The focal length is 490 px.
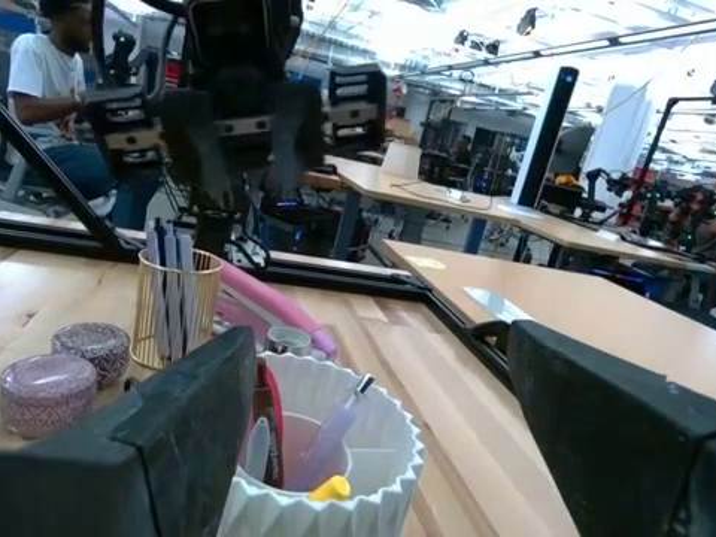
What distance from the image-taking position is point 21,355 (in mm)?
408

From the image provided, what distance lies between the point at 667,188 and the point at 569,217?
0.670m

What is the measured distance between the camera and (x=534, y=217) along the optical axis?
2.910 m

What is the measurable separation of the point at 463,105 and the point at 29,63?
387.0cm

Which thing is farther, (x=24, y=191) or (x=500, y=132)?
(x=500, y=132)

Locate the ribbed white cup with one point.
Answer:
[321,516]

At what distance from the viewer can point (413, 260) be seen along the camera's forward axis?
3.715ft

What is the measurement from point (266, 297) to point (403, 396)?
6.92 inches

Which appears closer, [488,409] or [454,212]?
[488,409]

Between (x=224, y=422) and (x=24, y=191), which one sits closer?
(x=224, y=422)

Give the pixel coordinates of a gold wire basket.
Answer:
(175, 306)

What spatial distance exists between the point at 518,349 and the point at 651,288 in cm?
344.4

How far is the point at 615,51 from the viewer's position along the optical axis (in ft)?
15.252

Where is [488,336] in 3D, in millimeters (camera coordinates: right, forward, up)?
(179, 673, -93)

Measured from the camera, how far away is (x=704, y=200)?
3.190 metres

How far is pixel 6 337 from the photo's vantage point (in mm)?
430

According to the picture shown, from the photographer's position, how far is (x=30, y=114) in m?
2.060

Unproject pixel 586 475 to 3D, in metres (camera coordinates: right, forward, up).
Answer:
(0.037, 0.080, -0.034)

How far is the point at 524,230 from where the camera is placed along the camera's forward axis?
256.0cm
